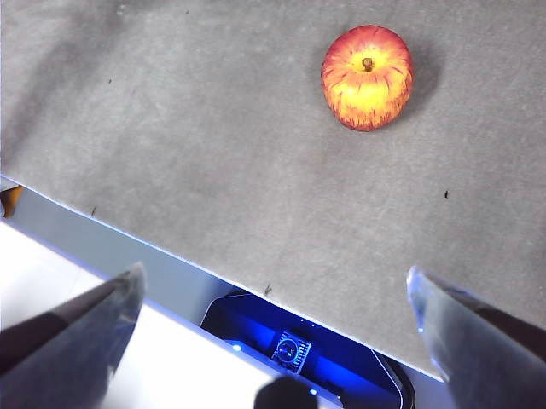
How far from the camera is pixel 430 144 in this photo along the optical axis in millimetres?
312

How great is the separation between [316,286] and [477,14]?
0.878 ft

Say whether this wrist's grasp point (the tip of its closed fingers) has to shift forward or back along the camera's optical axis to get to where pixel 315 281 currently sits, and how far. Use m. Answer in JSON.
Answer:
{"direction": "forward", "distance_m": 0.182}

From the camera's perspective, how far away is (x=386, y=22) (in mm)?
356

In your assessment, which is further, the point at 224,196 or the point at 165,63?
the point at 165,63

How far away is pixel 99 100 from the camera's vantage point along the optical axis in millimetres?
461

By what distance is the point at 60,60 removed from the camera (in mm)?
507

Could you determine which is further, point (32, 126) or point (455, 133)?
point (32, 126)

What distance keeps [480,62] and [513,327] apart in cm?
28.7

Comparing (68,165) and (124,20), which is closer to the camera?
(68,165)

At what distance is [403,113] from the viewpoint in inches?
12.87

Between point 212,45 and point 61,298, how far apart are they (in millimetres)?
313

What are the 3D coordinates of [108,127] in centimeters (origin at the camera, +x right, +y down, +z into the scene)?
(-19.7, -8.8, 44.4)

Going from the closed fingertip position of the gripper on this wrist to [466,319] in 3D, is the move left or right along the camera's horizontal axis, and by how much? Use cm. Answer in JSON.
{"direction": "right", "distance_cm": 4.9}

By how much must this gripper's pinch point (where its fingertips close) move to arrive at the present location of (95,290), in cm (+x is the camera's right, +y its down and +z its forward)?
(-5.2, -0.1, -2.5)

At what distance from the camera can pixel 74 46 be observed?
0.51 metres

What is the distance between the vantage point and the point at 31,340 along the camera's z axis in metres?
0.08

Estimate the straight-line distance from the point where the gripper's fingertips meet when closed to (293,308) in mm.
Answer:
193

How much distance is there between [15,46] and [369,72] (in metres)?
0.54

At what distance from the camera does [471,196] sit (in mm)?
291

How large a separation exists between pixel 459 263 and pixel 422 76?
0.526 feet

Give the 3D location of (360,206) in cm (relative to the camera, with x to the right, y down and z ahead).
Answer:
(6.7, 0.3, 31.9)

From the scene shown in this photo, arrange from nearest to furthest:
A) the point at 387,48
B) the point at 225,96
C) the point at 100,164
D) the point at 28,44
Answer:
1. the point at 387,48
2. the point at 225,96
3. the point at 100,164
4. the point at 28,44

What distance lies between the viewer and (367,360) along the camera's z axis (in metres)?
0.87

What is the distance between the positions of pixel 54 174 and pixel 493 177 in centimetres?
45.7

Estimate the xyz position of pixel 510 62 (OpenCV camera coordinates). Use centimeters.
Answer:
(18.3, -11.2, 30.7)

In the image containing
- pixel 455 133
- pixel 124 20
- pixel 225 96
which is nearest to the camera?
pixel 455 133
